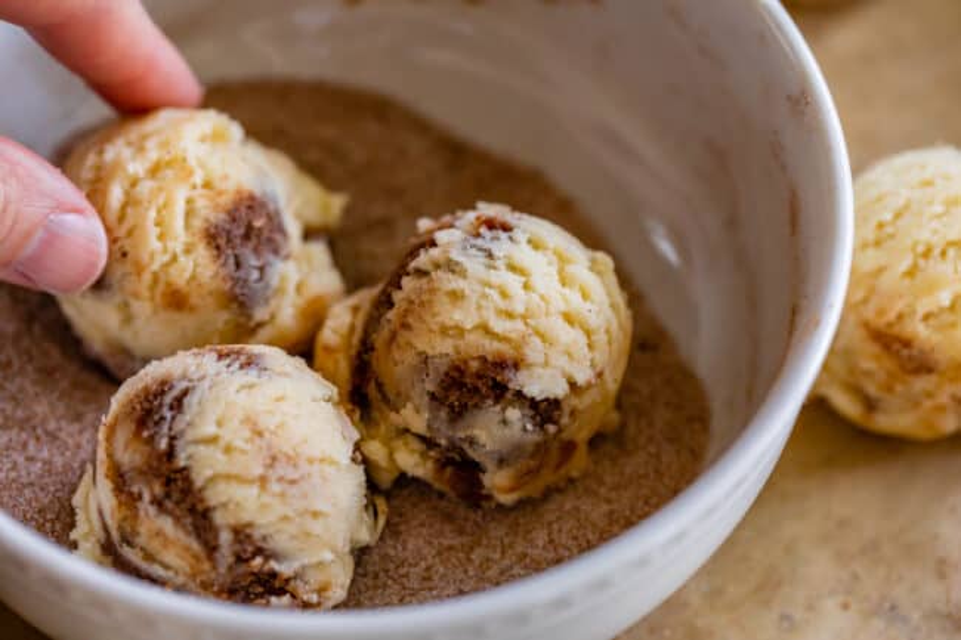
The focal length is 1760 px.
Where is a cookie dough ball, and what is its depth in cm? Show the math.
Pixel: (484, 355)
Opposite edges: (362, 432), (614, 275)
Size in pixels = sqrt((614 - 362)^2 + (432 - 275)^2) = 297 px
Physical size: about 3.9 cm
Depth = focal length * physical size / size in pixels = 1760 * 3.9 / 297 = 23.1 cm
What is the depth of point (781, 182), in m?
0.241
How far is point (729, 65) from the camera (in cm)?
25.0
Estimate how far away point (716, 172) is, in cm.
26.3
